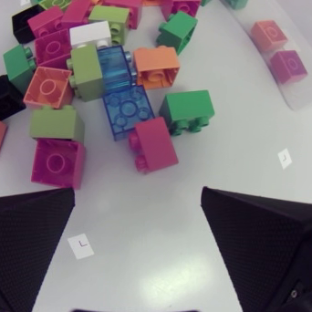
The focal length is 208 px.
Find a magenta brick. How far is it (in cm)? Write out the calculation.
Position in the image: (155, 144)
Edge pixels: (143, 121), (158, 168)
Size in the image = √((158 − 143)² + (168 − 121)²) = 49 px
Physical size ≈ 3.1 cm
Depth = focal length × physical size / size in the image = 208 × 3.1 / 49 = 13.2 cm
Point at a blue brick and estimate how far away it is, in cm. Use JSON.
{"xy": [124, 104], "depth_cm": 14.4}
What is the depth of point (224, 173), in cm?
15.7
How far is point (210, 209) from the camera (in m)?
0.095
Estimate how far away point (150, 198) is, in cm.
14.9
